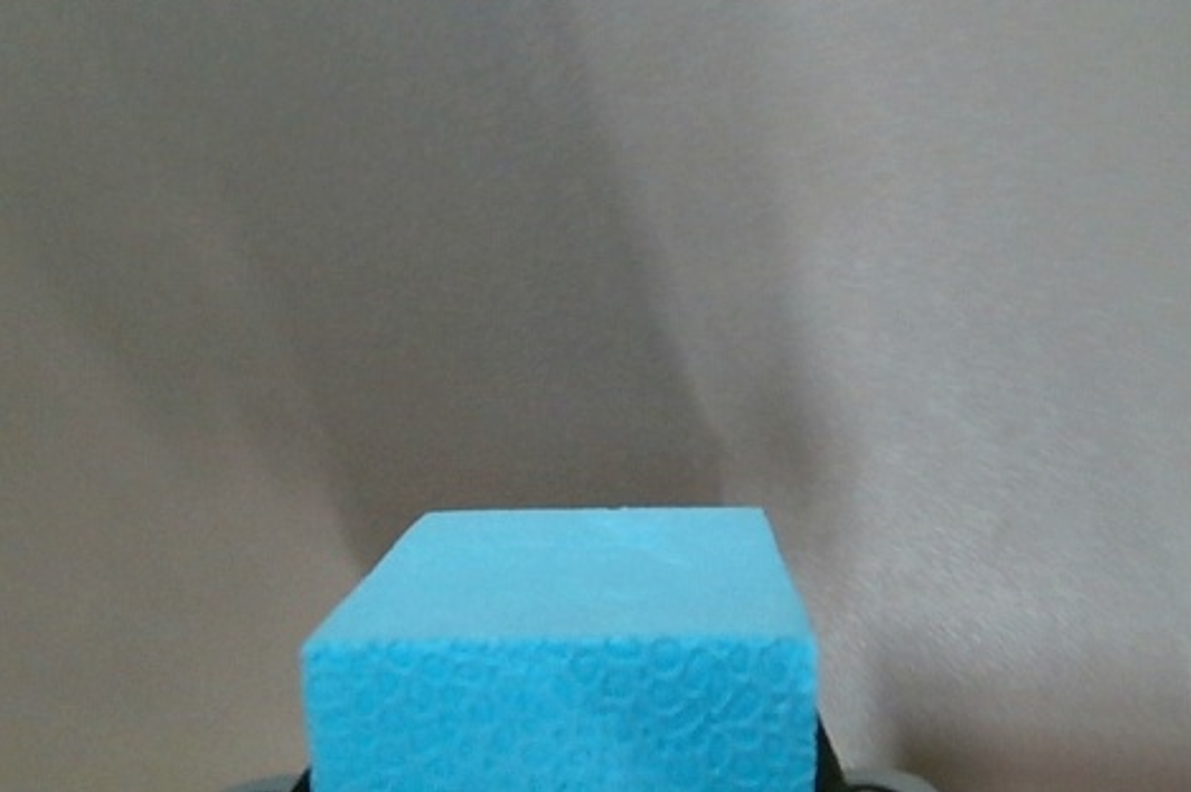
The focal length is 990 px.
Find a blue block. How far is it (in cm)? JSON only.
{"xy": [559, 704], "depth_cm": 11.3}
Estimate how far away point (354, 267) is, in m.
0.191
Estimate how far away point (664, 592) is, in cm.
12.9
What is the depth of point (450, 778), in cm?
11.3
